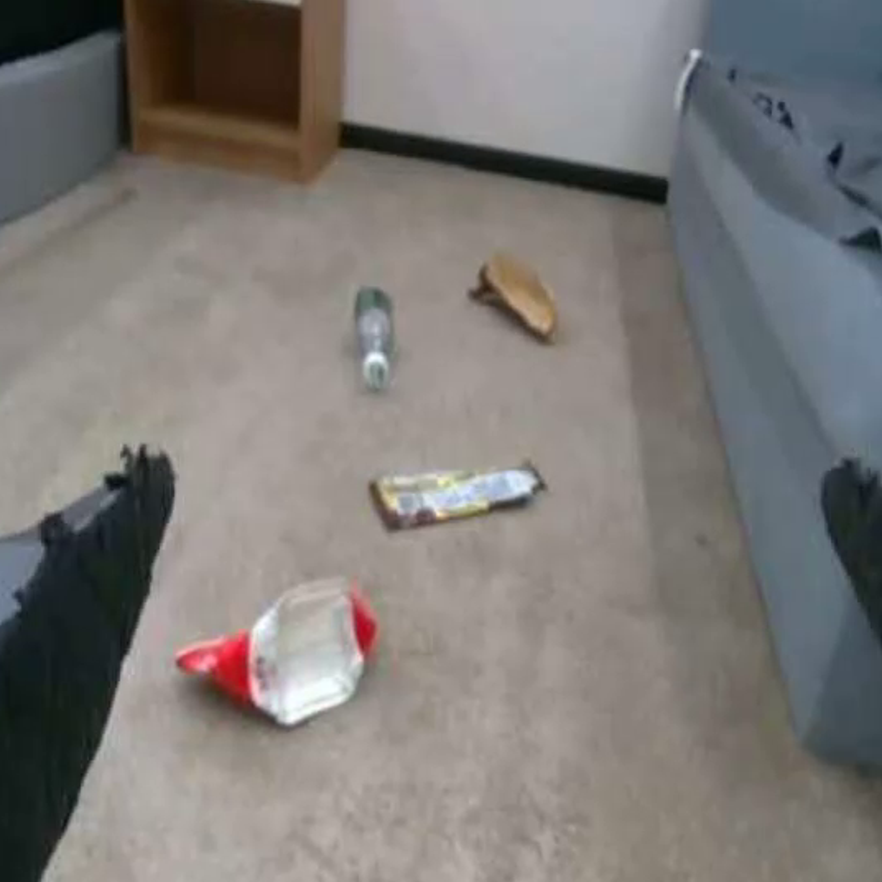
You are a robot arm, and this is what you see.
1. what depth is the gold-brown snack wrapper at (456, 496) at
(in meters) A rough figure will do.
0.90 m
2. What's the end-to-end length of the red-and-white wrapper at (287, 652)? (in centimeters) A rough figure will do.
13 cm
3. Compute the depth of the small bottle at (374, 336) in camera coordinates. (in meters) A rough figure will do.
1.10 m
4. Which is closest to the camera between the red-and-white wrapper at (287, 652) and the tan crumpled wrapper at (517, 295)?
the red-and-white wrapper
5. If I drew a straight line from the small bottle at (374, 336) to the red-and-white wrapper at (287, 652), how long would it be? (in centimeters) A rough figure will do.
53 cm
